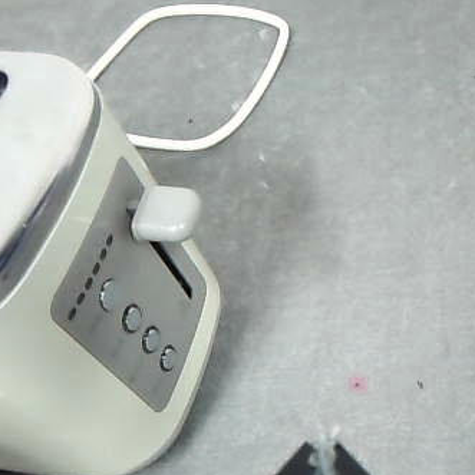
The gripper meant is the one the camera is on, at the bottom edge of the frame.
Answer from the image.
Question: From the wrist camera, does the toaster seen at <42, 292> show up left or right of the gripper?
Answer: left

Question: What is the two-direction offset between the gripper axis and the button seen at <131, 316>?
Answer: left by 9.2cm; down by 3.0cm

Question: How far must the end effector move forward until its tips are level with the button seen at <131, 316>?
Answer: 16.5cm

